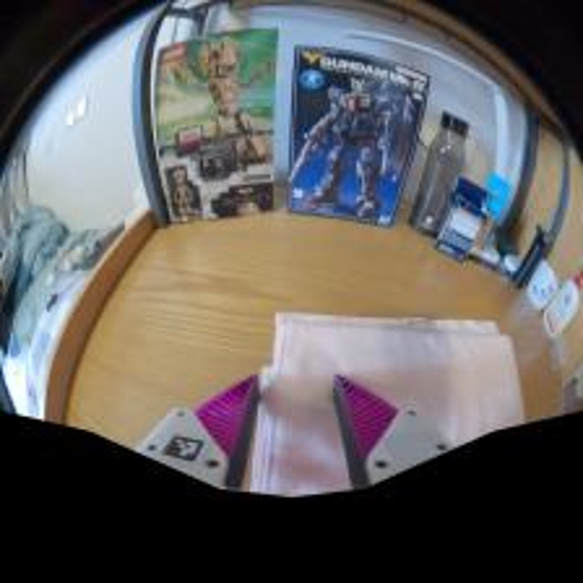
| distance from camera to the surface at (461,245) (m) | 0.32 |
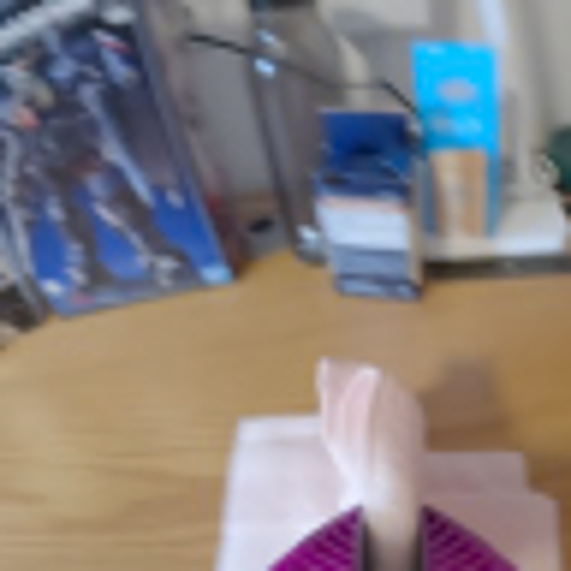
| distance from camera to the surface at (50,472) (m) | 0.37 |
